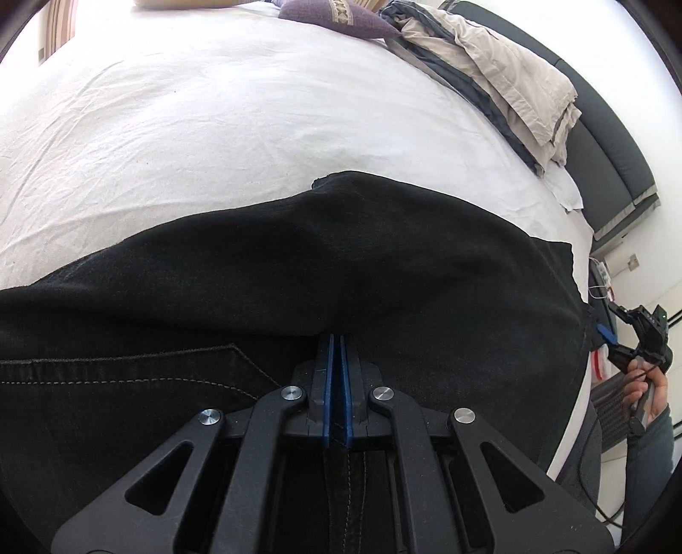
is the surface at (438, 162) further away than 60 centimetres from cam No
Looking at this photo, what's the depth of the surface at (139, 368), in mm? ~89 millimetres
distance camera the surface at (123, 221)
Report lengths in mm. ~108 millimetres
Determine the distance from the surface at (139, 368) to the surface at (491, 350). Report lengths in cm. ~21.3 centimetres
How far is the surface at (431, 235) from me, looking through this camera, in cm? ~17.4 centimetres
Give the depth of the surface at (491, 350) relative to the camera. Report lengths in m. ~0.157 metres
